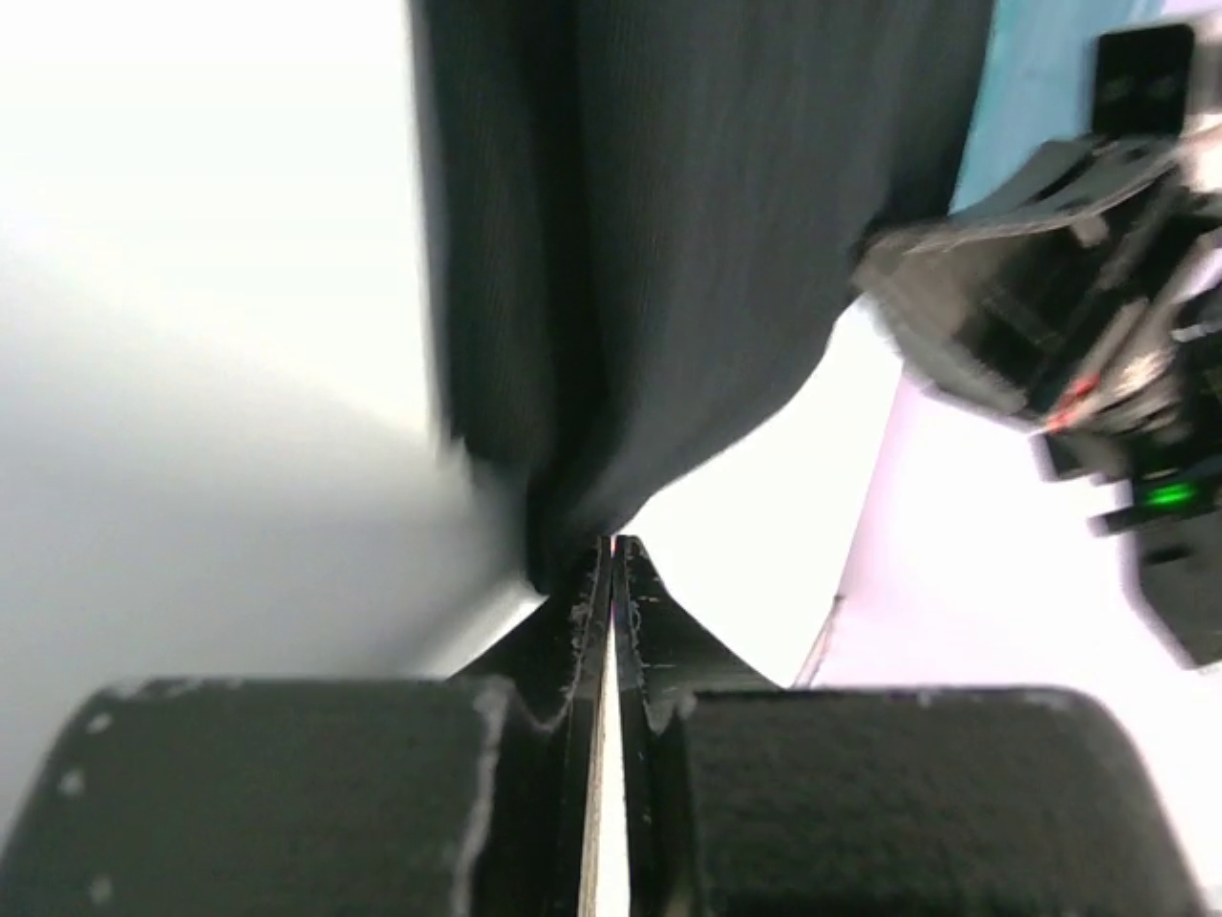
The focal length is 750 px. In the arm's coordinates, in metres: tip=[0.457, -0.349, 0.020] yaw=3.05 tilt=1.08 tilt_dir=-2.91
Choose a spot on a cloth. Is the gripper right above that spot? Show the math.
Cloth: pixel (688, 251)
Going straight down, the gripper lands at: (584, 534)
Offset right in the image ≈ 0.030 m
Offset up in the image ≈ 0.050 m
Image right, in the arm's axes = (cos(yaw), sin(yaw)) = (cos(3.05), sin(3.05)) = (-0.996, 0.091)
Image up, in the arm's axes = (-sin(yaw), cos(yaw)) = (-0.091, -0.996)
Move = offset right × image right + offset up × image up = 0.030 × (-0.996, 0.091) + 0.050 × (-0.091, -0.996) = (-0.034, -0.047) m
Target = tip + move = (0.457, -0.349) + (-0.034, -0.047) = (0.423, -0.396) m
Length of the move = √((-0.034)² + (-0.047)²) = 0.058 m
Lined up (within 0.02 m)? 0.058 ≥ 0.02, so no
